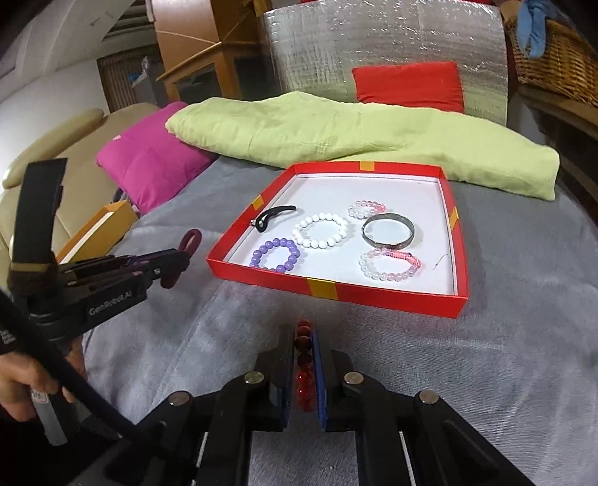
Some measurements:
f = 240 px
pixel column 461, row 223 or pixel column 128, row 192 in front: pixel column 461, row 223
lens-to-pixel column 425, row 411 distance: 5.5 centimetres
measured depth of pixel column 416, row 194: 32.9 centimetres
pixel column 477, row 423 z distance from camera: 10.1 centimetres
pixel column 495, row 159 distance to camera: 30.4 centimetres
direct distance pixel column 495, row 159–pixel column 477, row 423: 40.6 centimetres
